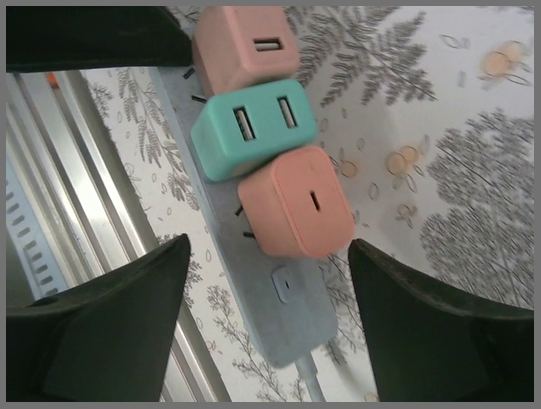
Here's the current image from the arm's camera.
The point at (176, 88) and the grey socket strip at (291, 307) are 11.5 cm apart.
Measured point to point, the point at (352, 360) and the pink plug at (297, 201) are 12.4 cm apart.
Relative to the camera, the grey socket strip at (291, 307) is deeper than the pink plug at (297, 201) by 3.5 cm.
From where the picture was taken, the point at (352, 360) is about 19.1 cm away.
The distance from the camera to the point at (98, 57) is 13.0 cm.
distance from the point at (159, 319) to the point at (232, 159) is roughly 6.0 cm
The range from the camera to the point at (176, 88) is 14.7 cm.
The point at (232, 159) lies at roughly 11.3 cm from the camera.
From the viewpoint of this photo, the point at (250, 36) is 11.7 cm away.
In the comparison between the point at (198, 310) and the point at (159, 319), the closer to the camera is the point at (159, 319).
